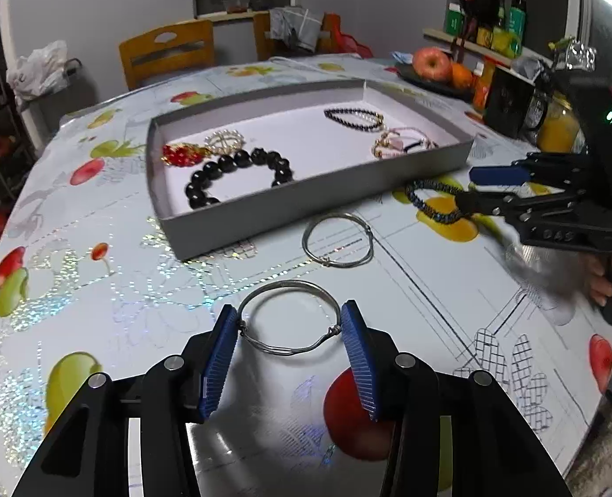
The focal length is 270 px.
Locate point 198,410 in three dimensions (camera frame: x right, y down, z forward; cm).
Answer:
(-2.9, 4.5, 6.1)

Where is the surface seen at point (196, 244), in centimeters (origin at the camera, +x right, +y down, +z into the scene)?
(-6.7, -0.2, 15.6)

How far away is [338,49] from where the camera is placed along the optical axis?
1034 millimetres

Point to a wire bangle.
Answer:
[289, 323]

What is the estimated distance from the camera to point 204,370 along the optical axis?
0.239ft

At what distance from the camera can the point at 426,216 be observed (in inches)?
7.82

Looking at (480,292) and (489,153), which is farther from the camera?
(489,153)

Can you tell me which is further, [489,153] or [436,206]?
[489,153]

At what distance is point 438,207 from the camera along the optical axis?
20.7 cm

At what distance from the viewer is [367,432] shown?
10.3 centimetres

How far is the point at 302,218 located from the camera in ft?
0.617

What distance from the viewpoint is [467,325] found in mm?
138

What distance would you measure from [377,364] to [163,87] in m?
0.601

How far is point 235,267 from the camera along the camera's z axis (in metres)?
0.161

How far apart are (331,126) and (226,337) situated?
0.264m

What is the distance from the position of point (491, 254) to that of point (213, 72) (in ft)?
2.014

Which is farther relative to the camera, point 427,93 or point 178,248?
point 427,93

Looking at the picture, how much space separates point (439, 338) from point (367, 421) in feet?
0.202
